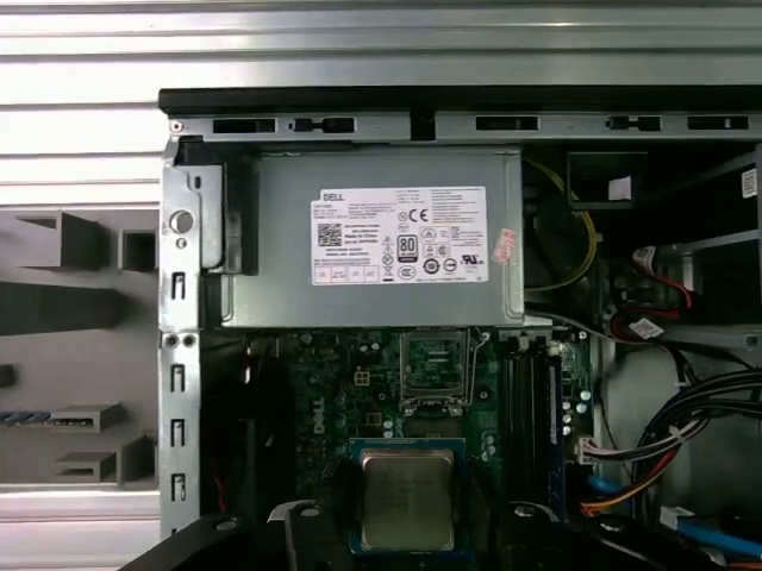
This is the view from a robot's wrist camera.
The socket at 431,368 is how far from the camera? ~34.7 cm
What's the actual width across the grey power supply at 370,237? ~7.9 cm
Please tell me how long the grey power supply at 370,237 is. ~11.6 cm
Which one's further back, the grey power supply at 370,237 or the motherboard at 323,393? The motherboard
